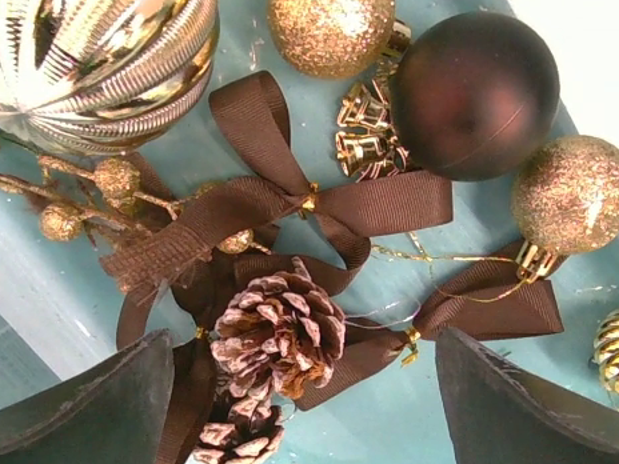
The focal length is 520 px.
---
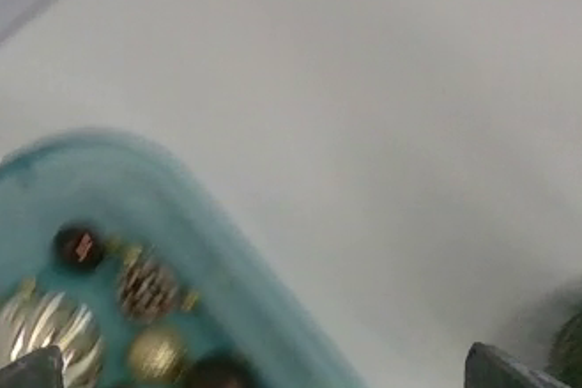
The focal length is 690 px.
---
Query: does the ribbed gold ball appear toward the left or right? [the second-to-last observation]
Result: Left
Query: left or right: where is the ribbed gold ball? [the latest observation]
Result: Left
